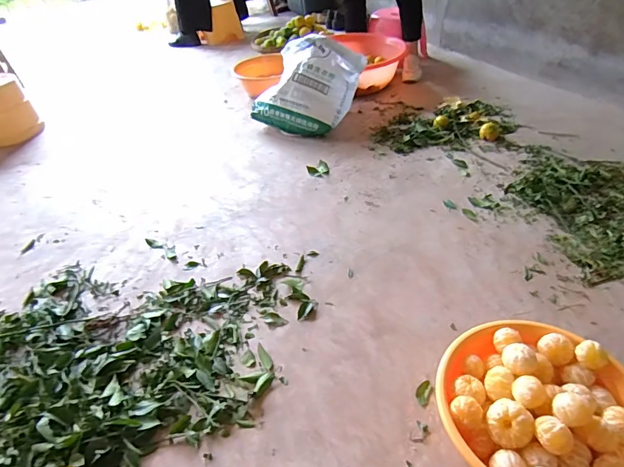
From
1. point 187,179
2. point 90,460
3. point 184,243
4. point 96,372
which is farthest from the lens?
point 187,179

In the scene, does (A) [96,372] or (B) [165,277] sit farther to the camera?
(B) [165,277]

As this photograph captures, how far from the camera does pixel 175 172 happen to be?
1.561 metres

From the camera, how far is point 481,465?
0.612 meters

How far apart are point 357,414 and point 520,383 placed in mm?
300

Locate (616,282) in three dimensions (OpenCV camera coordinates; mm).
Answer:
(708, 114, 979)

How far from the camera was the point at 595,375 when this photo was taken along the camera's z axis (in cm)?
71.4

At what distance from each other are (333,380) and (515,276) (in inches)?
20.70

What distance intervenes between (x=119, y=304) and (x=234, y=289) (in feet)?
0.955

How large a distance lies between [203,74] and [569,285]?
6.764 feet

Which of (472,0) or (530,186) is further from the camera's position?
(472,0)

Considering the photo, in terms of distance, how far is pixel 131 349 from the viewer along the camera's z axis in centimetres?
94.1

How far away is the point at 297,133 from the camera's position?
166.0 cm

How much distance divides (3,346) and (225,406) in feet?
1.876

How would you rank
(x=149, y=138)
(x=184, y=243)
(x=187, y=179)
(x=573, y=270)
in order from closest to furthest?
(x=573, y=270) → (x=184, y=243) → (x=187, y=179) → (x=149, y=138)

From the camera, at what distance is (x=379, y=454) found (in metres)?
0.745

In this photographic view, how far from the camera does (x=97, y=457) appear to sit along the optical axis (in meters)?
0.757

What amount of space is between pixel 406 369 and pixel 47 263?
3.401 feet

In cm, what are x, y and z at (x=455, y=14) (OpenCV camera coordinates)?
(74.1, -112.9, 217.1)

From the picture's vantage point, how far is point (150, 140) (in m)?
1.766

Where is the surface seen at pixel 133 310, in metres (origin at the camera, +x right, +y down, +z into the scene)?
(-0.442, 0.190, 1.040)

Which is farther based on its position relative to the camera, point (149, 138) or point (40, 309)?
point (149, 138)

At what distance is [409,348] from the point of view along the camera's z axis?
89.8 centimetres
